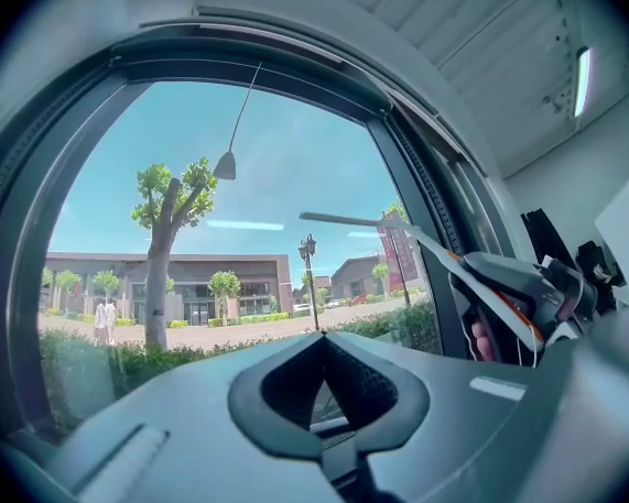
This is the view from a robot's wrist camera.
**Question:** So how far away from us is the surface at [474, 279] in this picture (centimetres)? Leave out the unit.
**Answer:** 10.7

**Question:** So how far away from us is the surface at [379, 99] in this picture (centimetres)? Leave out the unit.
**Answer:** 37.3

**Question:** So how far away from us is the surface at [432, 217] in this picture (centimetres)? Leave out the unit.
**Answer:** 30.3

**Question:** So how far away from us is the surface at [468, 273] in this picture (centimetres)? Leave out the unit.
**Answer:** 11.2

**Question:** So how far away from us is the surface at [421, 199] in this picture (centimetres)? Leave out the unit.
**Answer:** 32.3

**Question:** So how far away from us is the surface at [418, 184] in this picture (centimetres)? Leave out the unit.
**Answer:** 32.9

